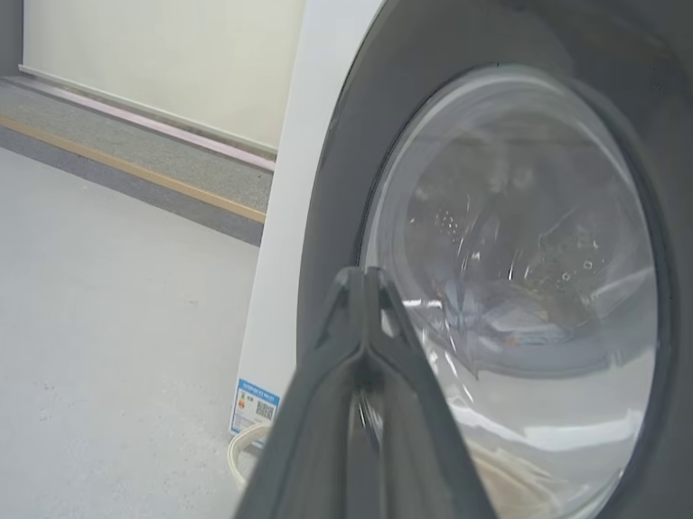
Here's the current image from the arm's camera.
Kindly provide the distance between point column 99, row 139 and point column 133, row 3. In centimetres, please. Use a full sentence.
Point column 99, row 139 and point column 133, row 3 are 47.2 cm apart.
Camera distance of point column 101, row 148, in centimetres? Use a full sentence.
The camera sees point column 101, row 148 at a depth of 147.3 cm.
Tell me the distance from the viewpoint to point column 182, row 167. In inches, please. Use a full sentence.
Relative to the camera, point column 182, row 167 sits at a depth of 57.4 in.
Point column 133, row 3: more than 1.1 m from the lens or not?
Yes
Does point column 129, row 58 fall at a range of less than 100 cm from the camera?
No
